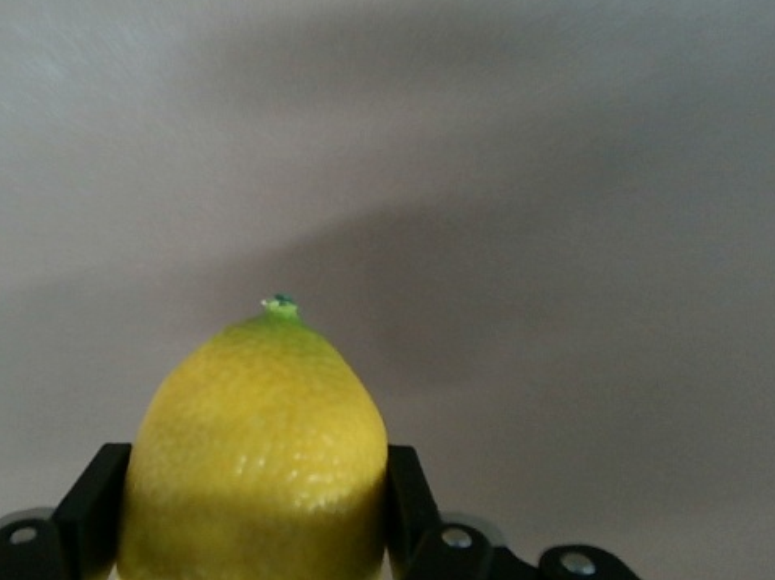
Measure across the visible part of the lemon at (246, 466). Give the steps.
True span: about 5.3 cm
Edge pixels: (130, 466), (385, 466)
Apparent span = 385 - 130 = 255 px
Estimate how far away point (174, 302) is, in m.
0.273
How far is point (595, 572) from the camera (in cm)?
10.1
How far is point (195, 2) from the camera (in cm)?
23.8
